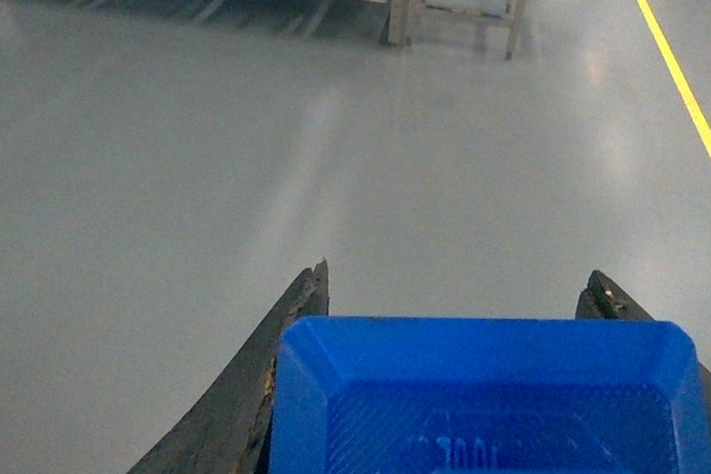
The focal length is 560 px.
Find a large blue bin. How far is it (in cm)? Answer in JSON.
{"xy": [390, 404], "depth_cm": 6.0}
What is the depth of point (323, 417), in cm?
5.8
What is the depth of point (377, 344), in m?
0.06
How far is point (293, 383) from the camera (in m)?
0.06
